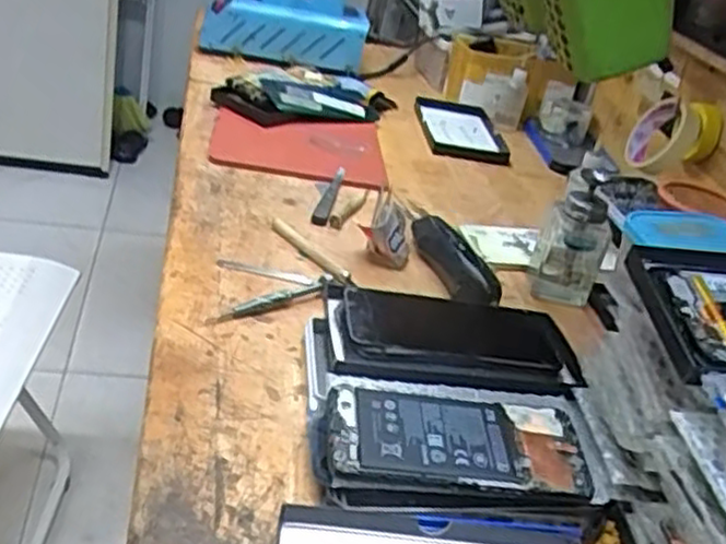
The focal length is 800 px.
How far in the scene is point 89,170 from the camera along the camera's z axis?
1993mm

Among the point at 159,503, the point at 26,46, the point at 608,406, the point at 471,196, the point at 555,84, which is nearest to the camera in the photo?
the point at 159,503

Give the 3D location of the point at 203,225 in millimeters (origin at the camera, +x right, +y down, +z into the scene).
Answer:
(-143, -42, 713)

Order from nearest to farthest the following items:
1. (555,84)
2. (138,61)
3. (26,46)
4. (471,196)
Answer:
(471,196) → (555,84) → (26,46) → (138,61)

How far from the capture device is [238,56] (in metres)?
1.06

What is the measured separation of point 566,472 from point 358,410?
133mm

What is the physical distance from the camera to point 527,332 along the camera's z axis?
0.62 metres

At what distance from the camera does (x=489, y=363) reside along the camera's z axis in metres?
0.58

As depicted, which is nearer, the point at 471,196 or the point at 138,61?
the point at 471,196

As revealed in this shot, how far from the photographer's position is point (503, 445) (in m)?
0.50

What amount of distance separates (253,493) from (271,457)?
3.2cm

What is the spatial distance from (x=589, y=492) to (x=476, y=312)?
0.625 feet

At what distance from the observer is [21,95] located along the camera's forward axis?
5.973 ft

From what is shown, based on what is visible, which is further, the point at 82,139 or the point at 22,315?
the point at 82,139

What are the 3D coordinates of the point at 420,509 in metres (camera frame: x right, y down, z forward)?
(0.034, 0.139, 0.469)

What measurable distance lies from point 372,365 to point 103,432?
3.297 feet

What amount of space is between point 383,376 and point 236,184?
327 mm

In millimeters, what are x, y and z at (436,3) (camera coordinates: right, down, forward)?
(104, -377, 1126)

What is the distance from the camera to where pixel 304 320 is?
2.026ft

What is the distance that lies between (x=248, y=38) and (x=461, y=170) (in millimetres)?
367

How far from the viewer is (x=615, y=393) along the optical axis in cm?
53.6

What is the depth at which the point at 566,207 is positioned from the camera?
2.314 feet

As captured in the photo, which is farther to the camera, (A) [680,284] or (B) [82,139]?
(B) [82,139]
